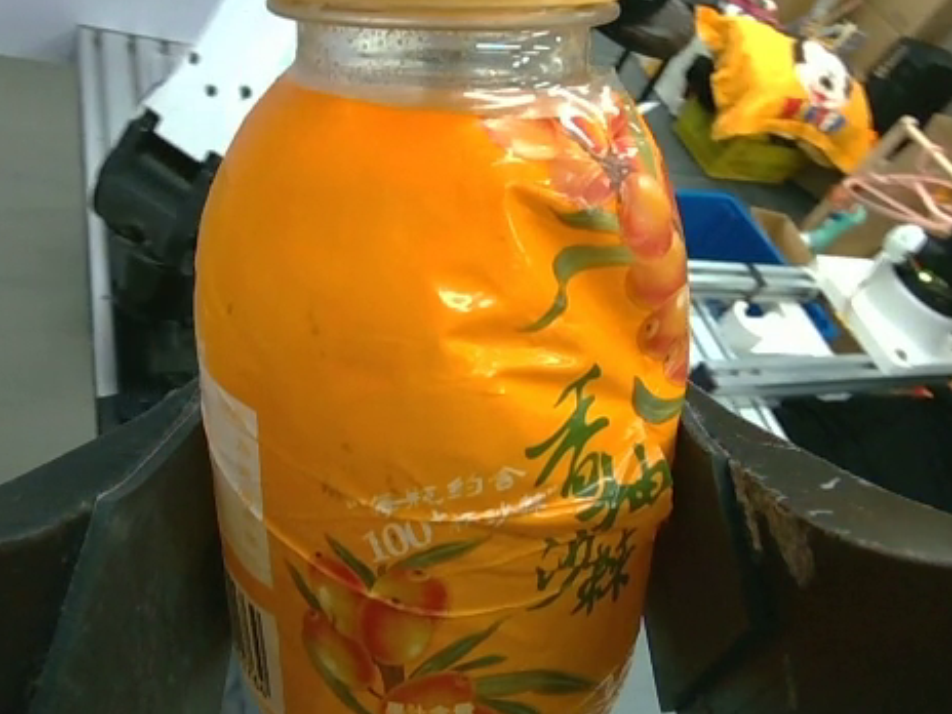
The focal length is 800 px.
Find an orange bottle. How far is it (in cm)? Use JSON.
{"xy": [423, 388], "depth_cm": 8.0}
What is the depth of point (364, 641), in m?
0.092
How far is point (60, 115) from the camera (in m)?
0.651
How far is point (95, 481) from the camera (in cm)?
8.7
